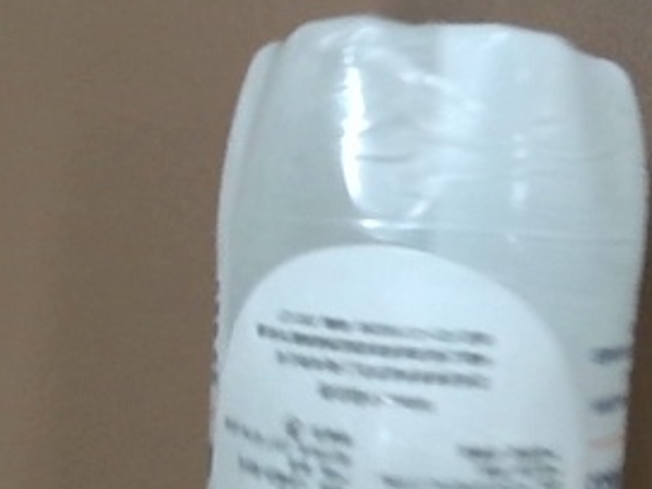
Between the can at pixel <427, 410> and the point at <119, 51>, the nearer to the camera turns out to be the can at pixel <427, 410>.
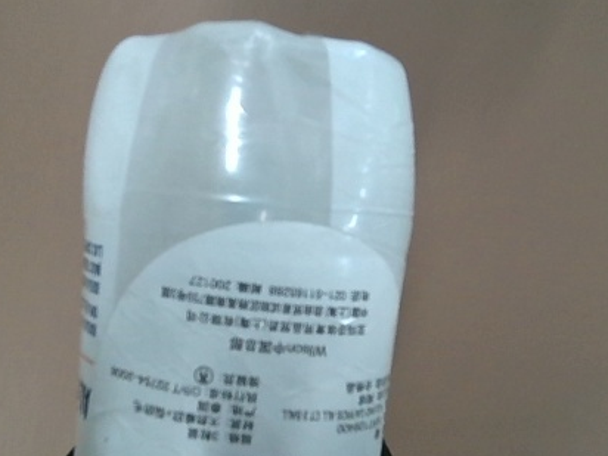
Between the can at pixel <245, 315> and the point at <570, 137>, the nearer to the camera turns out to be the can at pixel <245, 315>.
